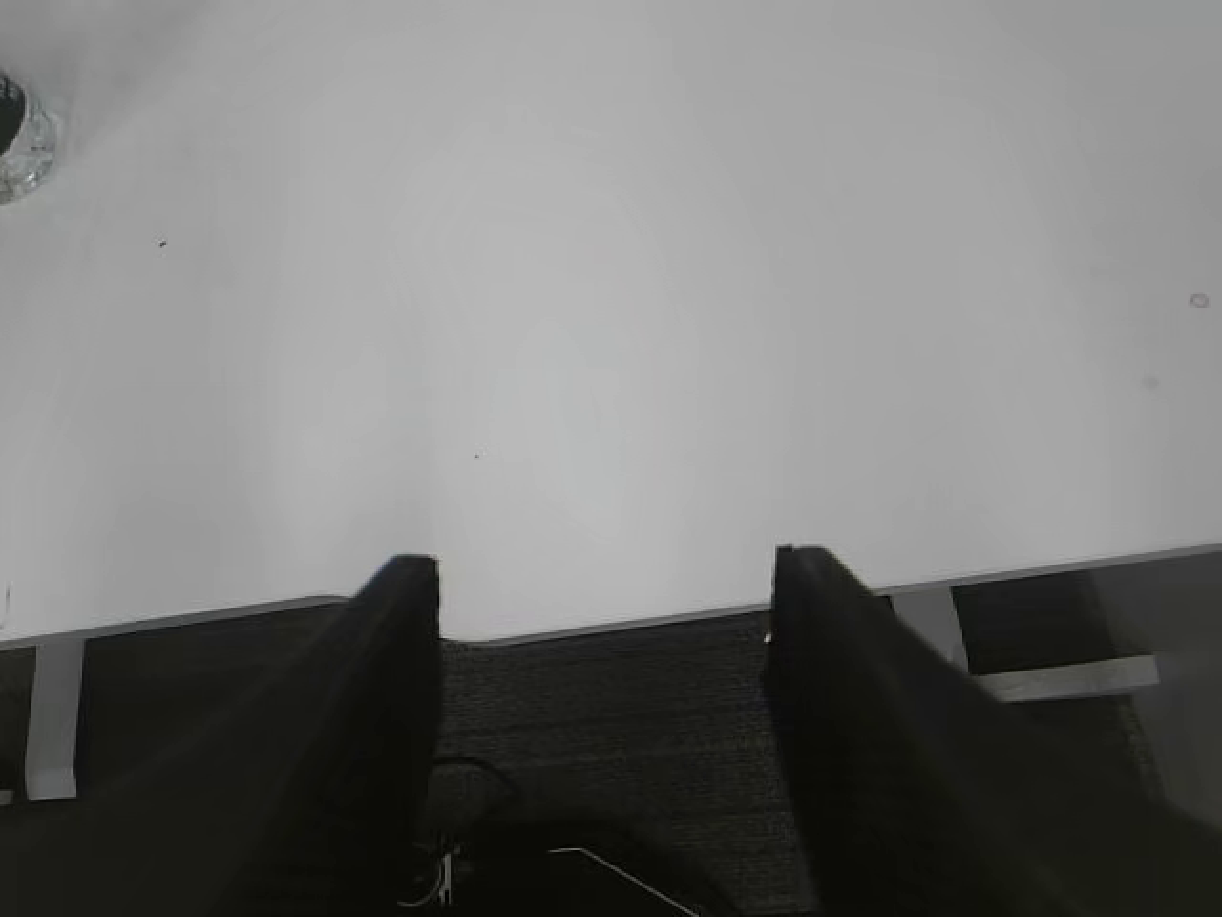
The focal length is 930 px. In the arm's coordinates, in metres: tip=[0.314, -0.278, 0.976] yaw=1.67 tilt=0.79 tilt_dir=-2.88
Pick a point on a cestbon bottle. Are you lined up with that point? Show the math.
Cestbon bottle: at (21, 134)
Where the gripper would land, going straight down: (729, 747)
Offset right in the image ≈ -0.268 m
Offset up in the image ≈ 0.233 m
Image right, in the arm's axes = (cos(yaw), sin(yaw)) = (cos(1.67), sin(1.67)) = (-0.099, 0.995)
Image up, in the arm's axes = (-sin(yaw), cos(yaw)) = (-0.995, -0.099)
Move = offset right * image right + offset up * image up = -0.268 * (-0.099, 0.995) + 0.233 * (-0.995, -0.099) = (-0.205, -0.290) m
Goal = tip + move = (0.314, -0.278) + (-0.205, -0.290) = (0.109, -0.568) m
Distance to move = sqrt((-0.205)^2 + (-0.290)^2) = 0.355 m
Lined up (within 0.02 m)? 0.355 >= 0.02, so no
